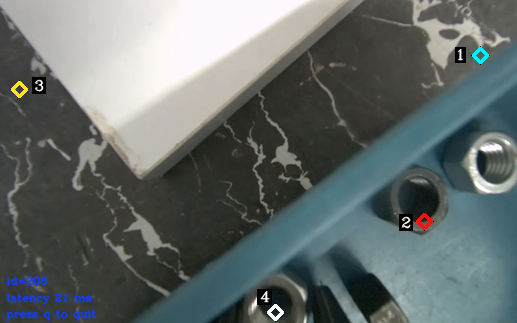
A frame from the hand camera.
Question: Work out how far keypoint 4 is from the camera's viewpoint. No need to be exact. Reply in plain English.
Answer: Keypoint 4 sits about 0.10 m away.

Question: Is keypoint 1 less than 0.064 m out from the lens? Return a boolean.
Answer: false

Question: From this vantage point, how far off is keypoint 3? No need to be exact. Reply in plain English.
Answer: 0.11 m or so.

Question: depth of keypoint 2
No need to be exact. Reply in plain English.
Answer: It's about 0.09 m away.

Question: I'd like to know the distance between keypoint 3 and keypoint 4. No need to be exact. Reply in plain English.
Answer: My estimate is 0.14 m.

